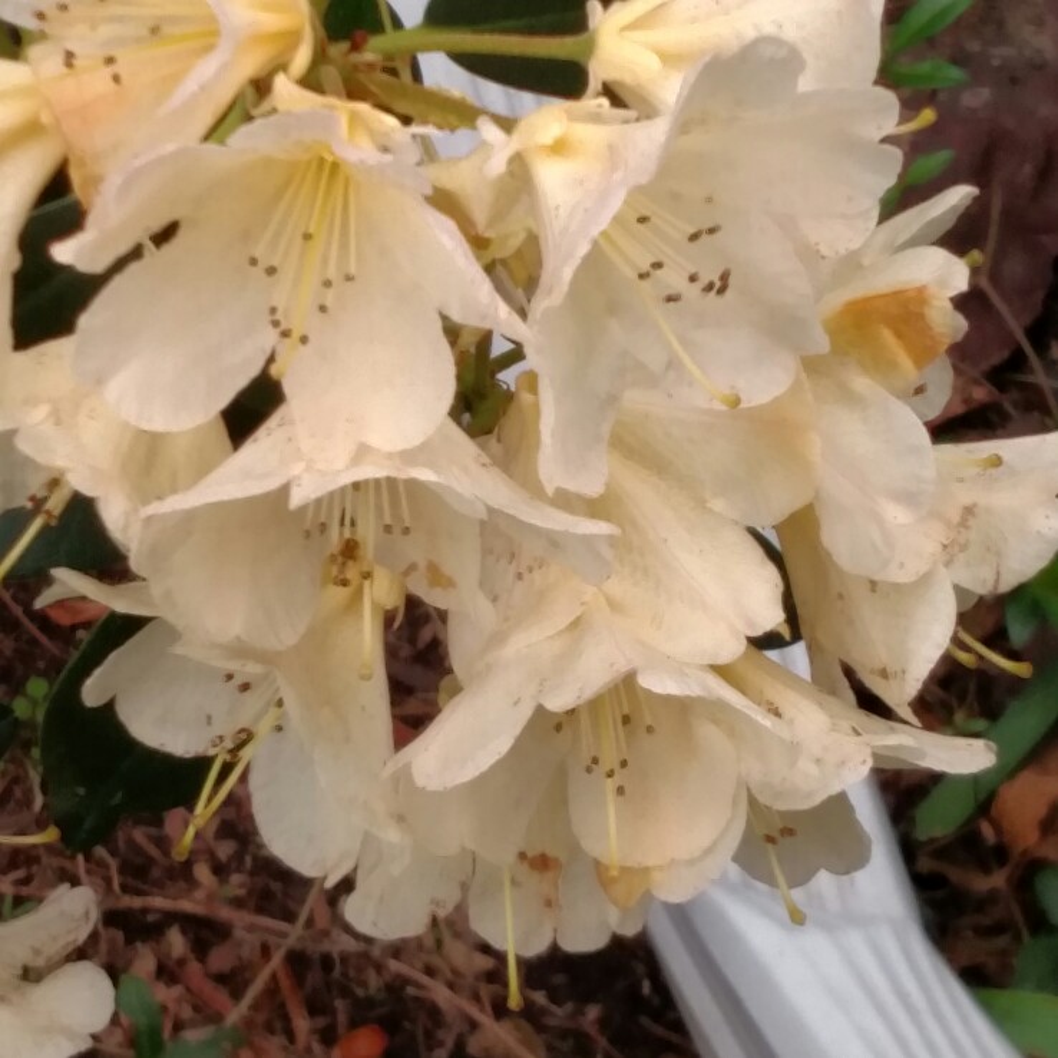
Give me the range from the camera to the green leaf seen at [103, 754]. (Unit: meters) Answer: 0.409 meters
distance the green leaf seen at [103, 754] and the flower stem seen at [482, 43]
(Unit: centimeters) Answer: 17.8 centimeters
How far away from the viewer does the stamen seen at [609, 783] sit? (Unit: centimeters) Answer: 31.6 centimeters
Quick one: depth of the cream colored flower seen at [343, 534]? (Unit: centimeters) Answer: 31.1 centimeters
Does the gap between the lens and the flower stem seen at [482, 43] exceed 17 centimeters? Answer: Yes
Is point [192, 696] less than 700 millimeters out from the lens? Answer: Yes
